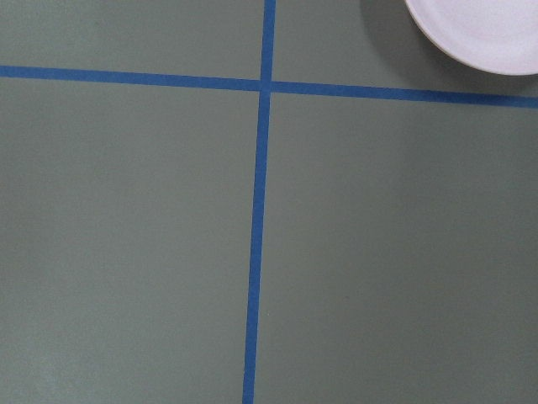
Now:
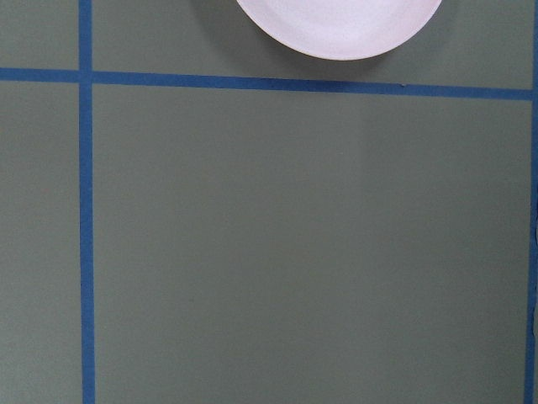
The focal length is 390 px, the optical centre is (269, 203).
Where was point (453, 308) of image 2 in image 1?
out of view
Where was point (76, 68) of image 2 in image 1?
[258, 78]
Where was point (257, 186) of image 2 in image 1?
[415, 192]
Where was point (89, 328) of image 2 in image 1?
[253, 315]
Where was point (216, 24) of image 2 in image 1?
[385, 40]
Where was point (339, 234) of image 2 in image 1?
[492, 243]
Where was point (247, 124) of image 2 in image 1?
[409, 133]
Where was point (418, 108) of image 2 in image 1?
out of view
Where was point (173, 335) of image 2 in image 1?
[328, 328]
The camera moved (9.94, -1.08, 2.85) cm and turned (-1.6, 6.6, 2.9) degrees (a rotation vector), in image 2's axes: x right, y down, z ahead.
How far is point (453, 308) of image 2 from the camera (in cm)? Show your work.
In image 1: out of view, so can't triangulate
Depth ≈ 36.3 cm
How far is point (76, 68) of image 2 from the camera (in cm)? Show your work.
In image 1: (258, 78)
Lens distortion: small
Without the rotation = (258, 78) rotated by (1.6, -6.6, -2.9) degrees = (206, 66)
Shift in x = 206 − 76 = 130 px
Pixels from centre = 206 − 269 = -63 px
Depth = (focal length × move right − pixels from centre × move ahead) ÷ shift = (390 × 9.94 − (-63) × 2.85) ÷ 130 = (3876.6 − (-179.55)) ÷ 130 = 4056.15 ÷ 130 = 31.2 cm
